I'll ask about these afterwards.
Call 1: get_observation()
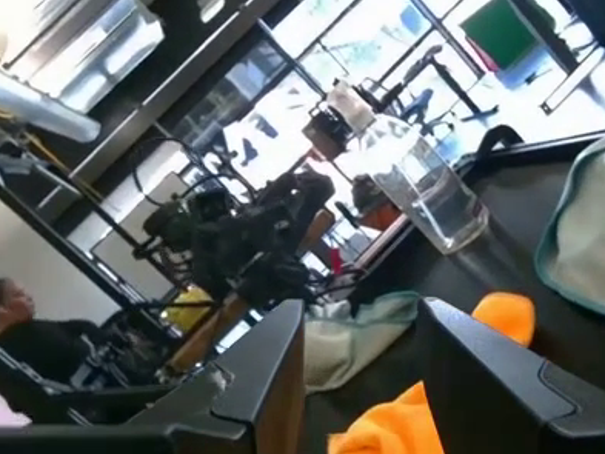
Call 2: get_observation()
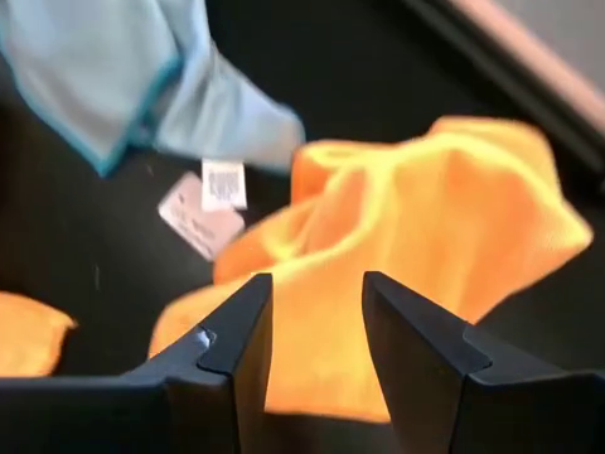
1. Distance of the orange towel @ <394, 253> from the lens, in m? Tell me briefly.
0.21 m from the camera.
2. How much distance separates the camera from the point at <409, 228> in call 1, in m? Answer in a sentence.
I'd say 0.80 m.
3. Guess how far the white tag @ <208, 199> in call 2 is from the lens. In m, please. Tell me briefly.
Estimated at 0.23 m.
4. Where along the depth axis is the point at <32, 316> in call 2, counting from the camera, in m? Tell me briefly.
Looks like 0.27 m.
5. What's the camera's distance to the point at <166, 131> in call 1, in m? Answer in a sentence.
I'd say 4.84 m.
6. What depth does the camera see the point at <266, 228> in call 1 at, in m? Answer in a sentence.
The camera is 0.67 m from the point at <266, 228> in call 1.
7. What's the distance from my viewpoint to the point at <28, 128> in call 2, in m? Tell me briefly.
Around 0.27 m.
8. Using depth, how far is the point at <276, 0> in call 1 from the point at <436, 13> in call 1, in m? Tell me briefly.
About 1.49 m, straight-line.
